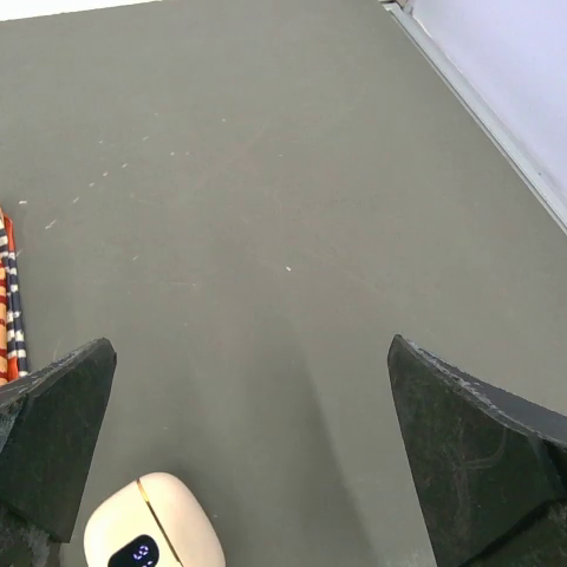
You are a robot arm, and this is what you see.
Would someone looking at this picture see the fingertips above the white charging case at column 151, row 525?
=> yes
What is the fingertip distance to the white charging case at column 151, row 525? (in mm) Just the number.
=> 82
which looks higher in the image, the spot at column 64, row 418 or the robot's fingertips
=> the robot's fingertips
